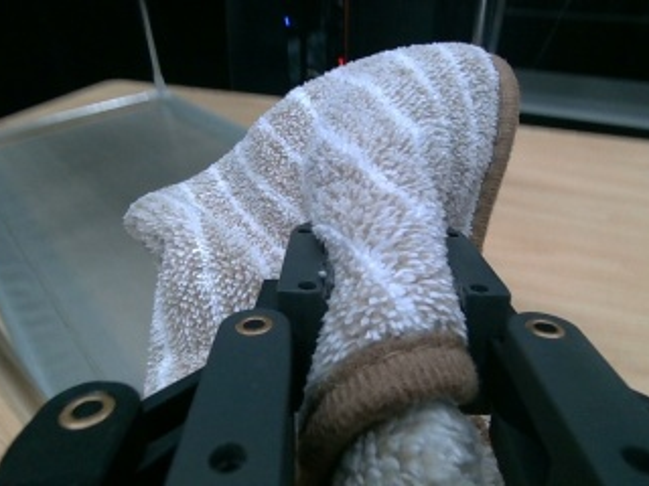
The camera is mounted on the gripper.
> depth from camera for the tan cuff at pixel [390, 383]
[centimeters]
6.5 centimeters
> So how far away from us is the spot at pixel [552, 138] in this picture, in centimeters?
46.4 centimeters
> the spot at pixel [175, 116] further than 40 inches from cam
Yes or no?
no
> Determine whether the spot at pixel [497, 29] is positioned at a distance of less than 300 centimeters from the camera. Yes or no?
yes
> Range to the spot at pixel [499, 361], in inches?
2.8 inches
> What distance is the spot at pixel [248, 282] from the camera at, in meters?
0.106 meters
